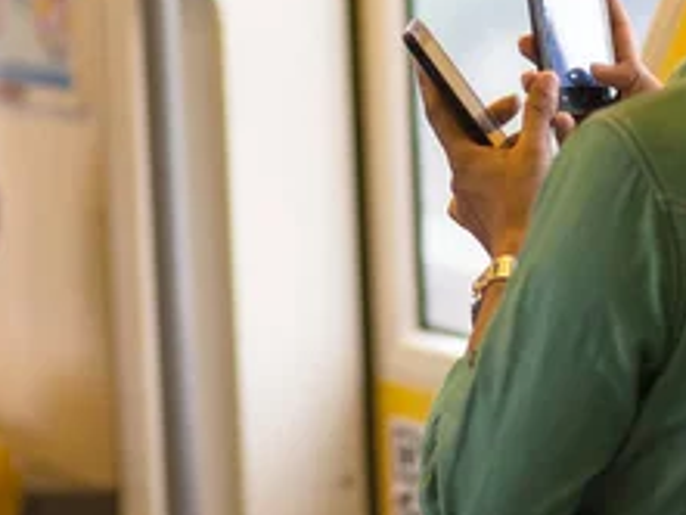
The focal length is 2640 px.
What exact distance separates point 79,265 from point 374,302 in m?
0.45

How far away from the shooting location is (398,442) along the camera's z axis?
3665 millimetres

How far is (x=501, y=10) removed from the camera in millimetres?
3391

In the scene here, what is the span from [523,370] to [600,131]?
175 millimetres

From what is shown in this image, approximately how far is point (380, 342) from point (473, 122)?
166 cm

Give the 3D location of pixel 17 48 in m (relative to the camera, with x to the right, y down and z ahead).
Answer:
(-0.48, -0.31, 3.87)

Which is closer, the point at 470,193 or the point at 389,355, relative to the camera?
the point at 470,193

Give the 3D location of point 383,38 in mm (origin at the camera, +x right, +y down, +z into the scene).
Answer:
(55, -297, 3585)

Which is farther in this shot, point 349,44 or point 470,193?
point 349,44

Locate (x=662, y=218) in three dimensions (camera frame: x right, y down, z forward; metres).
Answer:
(0.22, -0.03, 1.79)

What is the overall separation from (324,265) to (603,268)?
1.87m

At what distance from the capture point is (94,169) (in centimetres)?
373

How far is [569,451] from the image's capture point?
1.84 m

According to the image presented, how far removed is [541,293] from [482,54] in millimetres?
1600

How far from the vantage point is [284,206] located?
3601 mm

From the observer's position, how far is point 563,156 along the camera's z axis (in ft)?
6.05

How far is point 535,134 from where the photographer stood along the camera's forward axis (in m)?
1.99

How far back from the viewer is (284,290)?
3629 mm

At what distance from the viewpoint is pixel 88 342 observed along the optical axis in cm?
383

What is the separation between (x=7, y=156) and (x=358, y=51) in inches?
24.6
